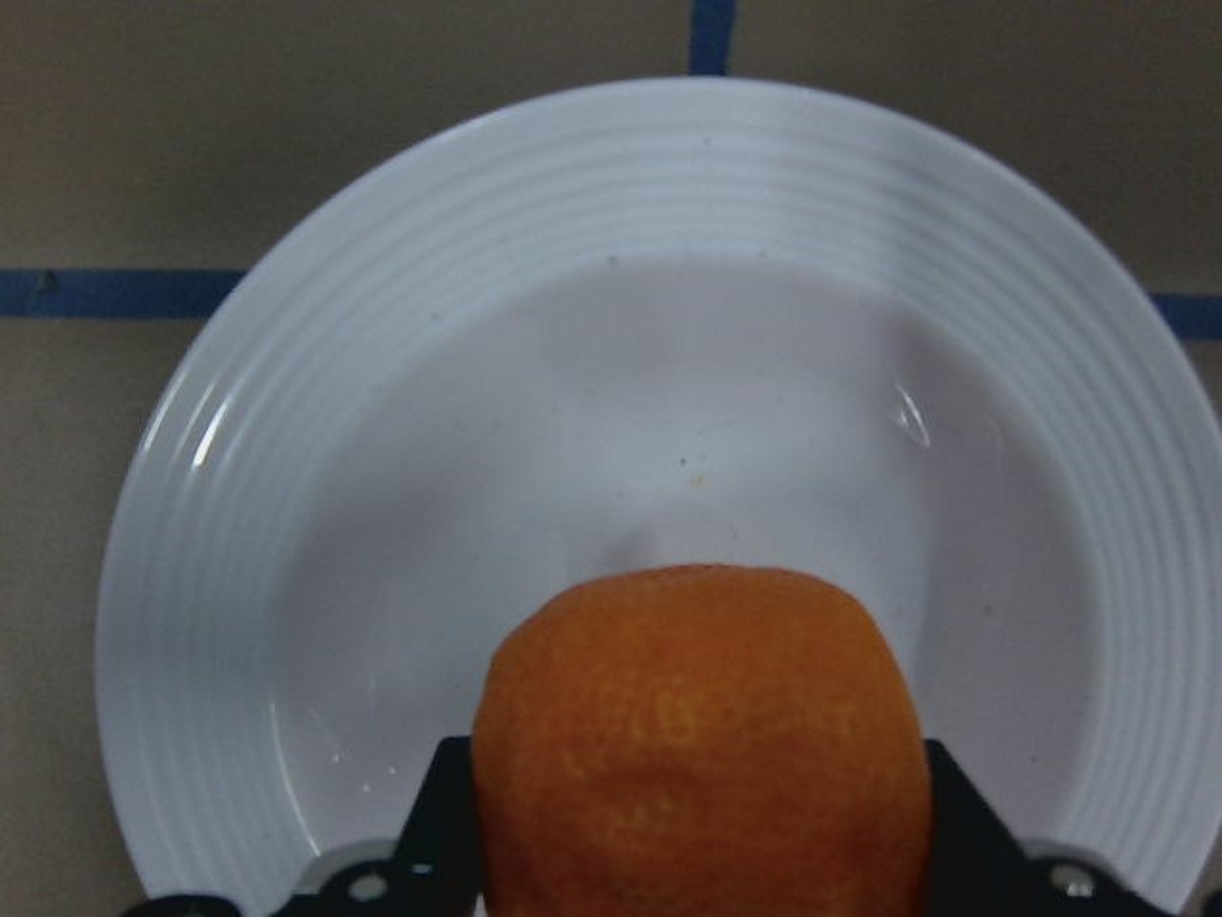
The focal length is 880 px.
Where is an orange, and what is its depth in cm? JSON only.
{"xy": [697, 746], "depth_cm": 13.9}
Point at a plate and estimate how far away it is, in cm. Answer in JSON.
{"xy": [646, 323], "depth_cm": 18.3}
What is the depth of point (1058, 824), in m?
0.196
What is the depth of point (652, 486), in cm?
20.1
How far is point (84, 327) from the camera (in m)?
0.197
